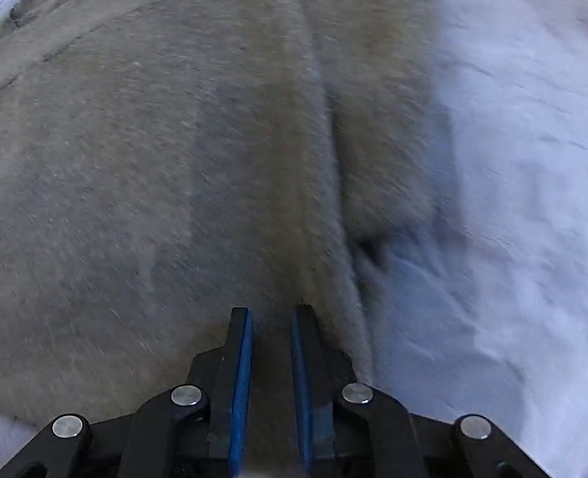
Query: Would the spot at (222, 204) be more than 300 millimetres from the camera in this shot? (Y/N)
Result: N
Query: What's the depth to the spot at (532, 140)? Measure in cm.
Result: 11.9 centimetres
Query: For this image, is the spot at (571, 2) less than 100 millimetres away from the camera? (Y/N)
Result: N
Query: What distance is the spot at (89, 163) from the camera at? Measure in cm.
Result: 15.0 centimetres
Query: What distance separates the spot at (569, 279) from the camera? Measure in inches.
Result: 4.2 inches
